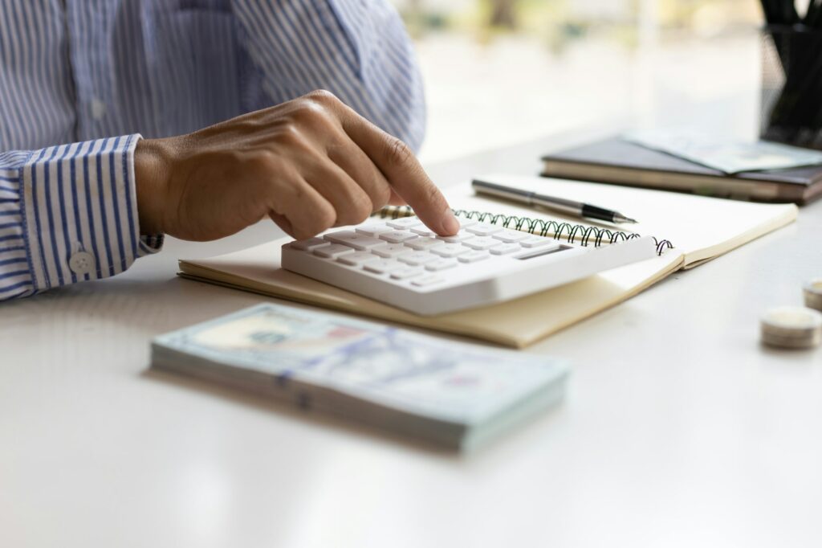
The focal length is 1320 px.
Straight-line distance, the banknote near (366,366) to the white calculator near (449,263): 112 mm.
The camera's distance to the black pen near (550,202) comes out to 790 mm.
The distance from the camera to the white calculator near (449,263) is 612 mm.
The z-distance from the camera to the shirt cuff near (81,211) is 671 mm.
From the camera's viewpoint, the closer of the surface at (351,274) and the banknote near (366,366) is the banknote near (366,366).
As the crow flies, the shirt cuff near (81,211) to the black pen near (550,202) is 278 mm.
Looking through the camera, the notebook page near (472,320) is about 576 mm away.
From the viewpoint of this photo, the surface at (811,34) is 954 mm away.
